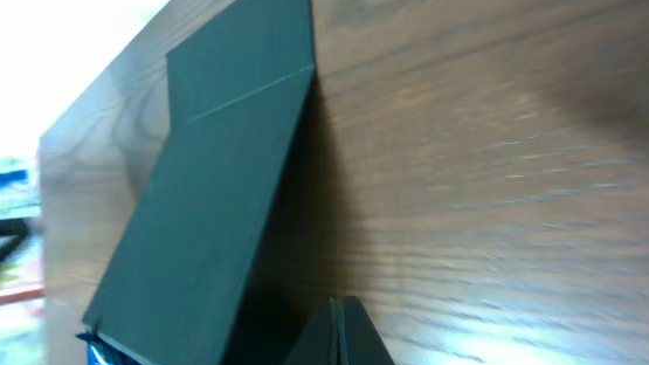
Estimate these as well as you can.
> Tell me which of the spot at pixel (x=505, y=25) and the spot at pixel (x=244, y=69) is more distant from the lens.
Between the spot at pixel (x=505, y=25) and the spot at pixel (x=244, y=69), the more distant from the lens is the spot at pixel (x=244, y=69).
> Tell me the distance from the viewpoint to the spot at pixel (x=295, y=163).
The camera's distance to the spot at pixel (x=295, y=163) comes out to 24.4 cm.
> is the spot at pixel (x=411, y=143) behind the spot at pixel (x=501, y=305) depth-wise
Return a boolean.
True
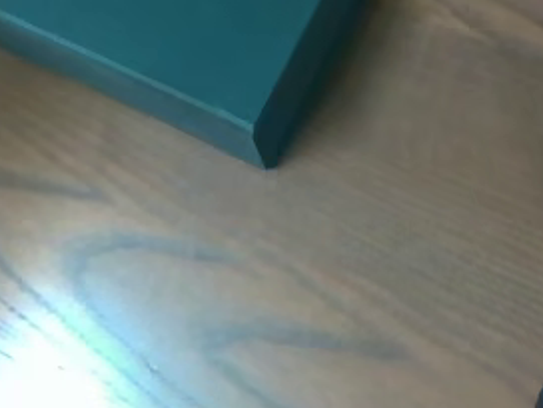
> Tell me which of the spot at pixel (x=346, y=331) and the spot at pixel (x=170, y=67) is more distant from the lens.
Between the spot at pixel (x=346, y=331) and the spot at pixel (x=170, y=67), the more distant from the lens is the spot at pixel (x=346, y=331).
> Tell me the distance from the viewpoint to the spot at pixel (x=2, y=97).
The camera's distance to the spot at pixel (x=2, y=97) comes out to 41.3 cm.
> is the spot at pixel (x=316, y=9) behind the spot at pixel (x=502, y=193) depth-wise
Return a boolean.
False
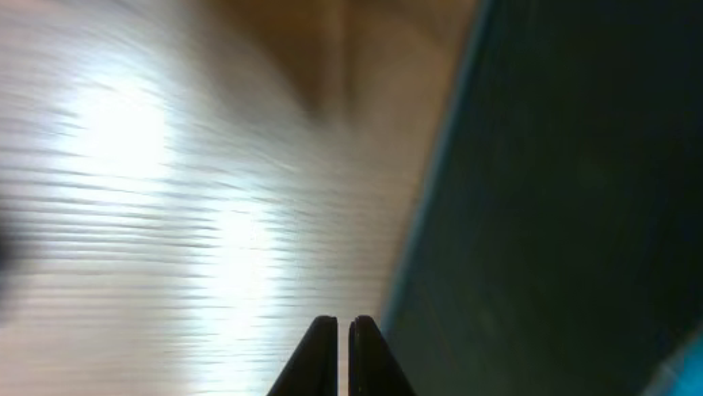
> Tell me the distance from the viewpoint to the spot at pixel (x=38, y=114).
The camera's distance to the spot at pixel (x=38, y=114) comes out to 10.3 cm.
> is the spot at pixel (x=374, y=65) behind the spot at pixel (x=53, y=307) depth-wise
Return a boolean.
False
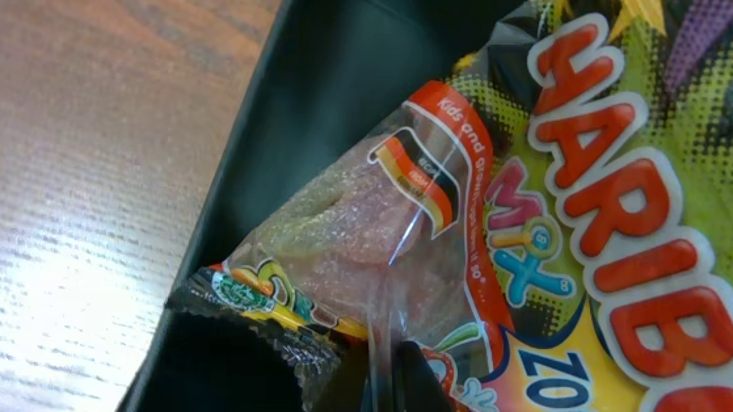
> Tell me the distance from the viewpoint to the spot at pixel (x=20, y=306).
The camera's distance to the spot at pixel (x=20, y=306) comes out to 17.7 cm.
> is the spot at pixel (x=581, y=210) behind the spot at pixel (x=100, y=36) depth-wise
Return a boolean.
False
